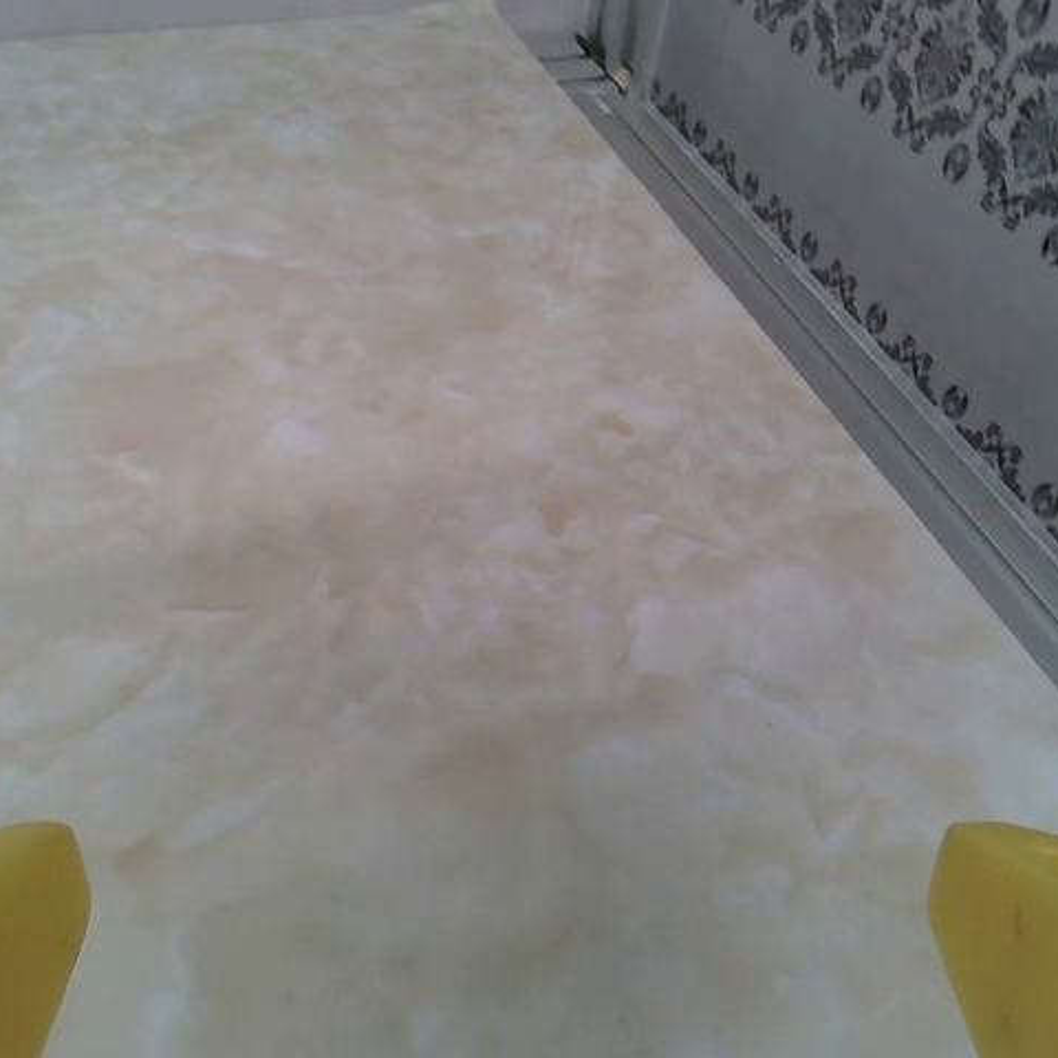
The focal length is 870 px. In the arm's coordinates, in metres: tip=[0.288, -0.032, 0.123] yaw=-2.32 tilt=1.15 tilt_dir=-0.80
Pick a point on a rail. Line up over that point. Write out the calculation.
Rail: pixel (860, 419)
Spot straight below the gripper: (454, 1053)
Gap right in the picture ≈ 0.148 m
Gap up in the picture ≈ 0.212 m
Picture right, in the arm's axes = (cos(yaw), sin(yaw)) = (cos(-2.32), sin(-2.32)) = (-0.681, -0.732)
Picture up, in the arm's axes = (-sin(yaw), cos(yaw)) = (0.732, -0.681)
Move = gap right * picture right + gap up * picture up = 0.148 * (-0.681, -0.732) + 0.212 * (0.732, -0.681) = (0.054, -0.253) m
Target = tip + move = (0.288, -0.032) + (0.054, -0.253) = (0.342, -0.285) m
Length of the move = sqrt(0.054^2 + (-0.253)^2) = 0.259 m
Already lined up (within 0.02 m)? 0.259 >= 0.02, so no
